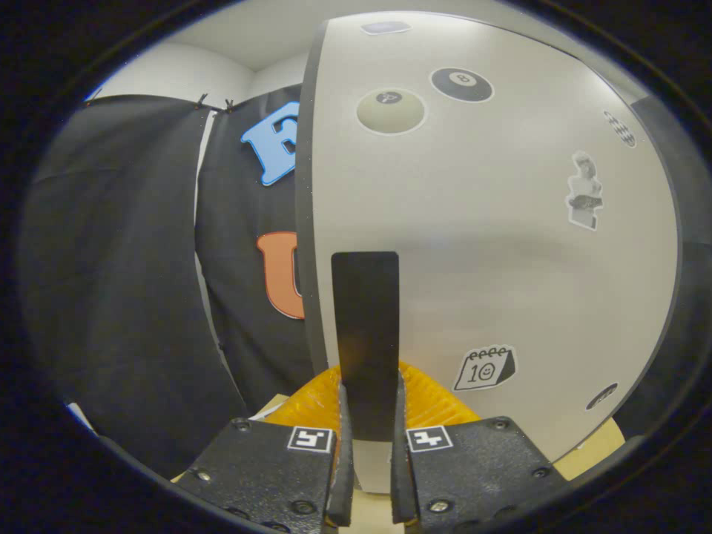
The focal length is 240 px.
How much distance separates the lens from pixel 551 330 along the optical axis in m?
0.136

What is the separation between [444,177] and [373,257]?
0.289ft

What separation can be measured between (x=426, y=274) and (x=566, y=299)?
122 mm

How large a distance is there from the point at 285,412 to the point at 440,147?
0.199 metres

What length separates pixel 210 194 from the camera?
0.901m

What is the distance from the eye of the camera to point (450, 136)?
0.134 m

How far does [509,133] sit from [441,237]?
4.46 inches

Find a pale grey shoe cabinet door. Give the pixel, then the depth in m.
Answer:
[478,245], 0.143 m

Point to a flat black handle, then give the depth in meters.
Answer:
(366,325), 0.110 meters

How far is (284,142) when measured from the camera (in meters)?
0.828

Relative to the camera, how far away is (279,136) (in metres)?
0.826

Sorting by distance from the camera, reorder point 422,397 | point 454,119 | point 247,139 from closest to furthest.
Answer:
point 422,397
point 454,119
point 247,139

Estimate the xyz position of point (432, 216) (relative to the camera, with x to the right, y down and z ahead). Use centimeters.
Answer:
(5.0, -3.8, 14.7)

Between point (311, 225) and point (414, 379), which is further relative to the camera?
point (311, 225)

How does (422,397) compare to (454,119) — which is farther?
(454,119)

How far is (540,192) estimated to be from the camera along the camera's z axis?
0.125 m

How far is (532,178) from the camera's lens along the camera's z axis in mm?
124

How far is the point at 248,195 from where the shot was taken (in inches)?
34.10

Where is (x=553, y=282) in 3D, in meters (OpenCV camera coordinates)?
(0.147, 0.012, 0.132)
